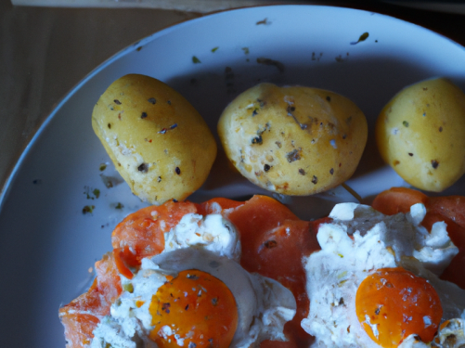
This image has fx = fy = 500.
**What's the actual width across the boiled potato at column 293, row 137?**
Approx. 6.5 centimeters.

**If I'm looking through this camera, how far away is the egg yolk at column 193, row 319?**
Approx. 17.5 centimeters.

**Say the depth of the boiled potato at column 293, row 137.**
Approx. 21.3 centimeters.

